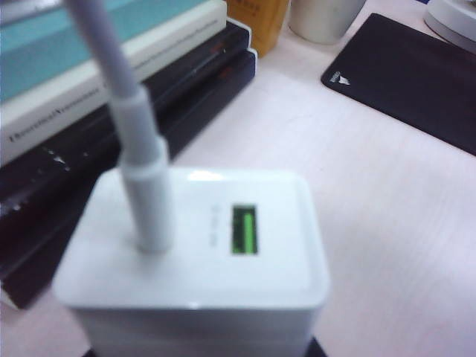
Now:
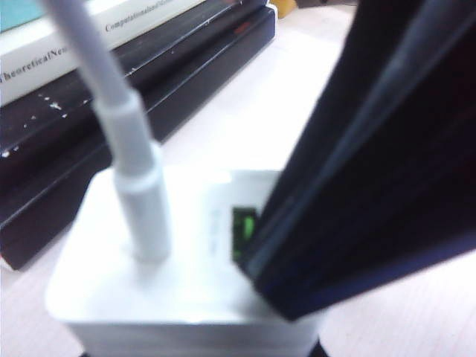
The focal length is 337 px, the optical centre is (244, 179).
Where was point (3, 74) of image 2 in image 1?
[14, 133]
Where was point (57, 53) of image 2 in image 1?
[61, 111]
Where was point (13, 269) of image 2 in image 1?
[19, 308]
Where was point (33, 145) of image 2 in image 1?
[39, 197]
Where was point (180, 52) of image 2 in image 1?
[169, 101]
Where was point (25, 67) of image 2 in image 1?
[33, 126]
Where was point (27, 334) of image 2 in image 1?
out of view
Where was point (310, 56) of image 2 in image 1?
[287, 95]
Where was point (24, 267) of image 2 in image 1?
[28, 306]
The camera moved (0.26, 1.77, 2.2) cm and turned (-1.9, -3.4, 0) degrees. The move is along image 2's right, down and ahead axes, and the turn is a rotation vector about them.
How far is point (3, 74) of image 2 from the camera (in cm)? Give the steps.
Match in image 1: (14, 133)
Lens distortion: small
With the camera's turn undone = (14, 133) rotated by (1.9, 3.4, 0) degrees = (41, 123)
Disparity in y = 123 - 74 = 49 px
Pixels from centre = 123 - 179 = -56 px
Depth = (focal length * move down - pixels from centre * move ahead) / disparity = (337 * 1.77 - (-56) * 2.2) / 49 = (596.49 - (-123.2)) / 49 = 719.69 / 49 = 14.7 cm
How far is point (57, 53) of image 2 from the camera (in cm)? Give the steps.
Match in image 1: (61, 111)
Lens distortion: small
With the camera's turn undone = (61, 111) rotated by (1.9, 3.4, 0) degrees = (85, 101)
Disparity in y = 101 - 53 = 48 px
Pixels from centre = 101 - 179 = -78 px
Depth = (focal length * move down - pixels from centre * move ahead) / disparity = (337 * 1.77 - (-78) * 2.2) / 48 = (596.49 - (-171.6)) / 48 = 768.09 / 48 = 16.0 cm
